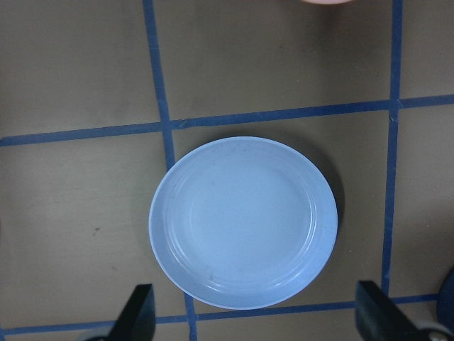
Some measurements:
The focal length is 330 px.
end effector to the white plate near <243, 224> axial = 0.211 m
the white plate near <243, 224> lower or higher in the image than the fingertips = higher
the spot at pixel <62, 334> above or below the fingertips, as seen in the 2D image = below
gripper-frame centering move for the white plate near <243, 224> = right by 0.005 m; down by 0.026 m
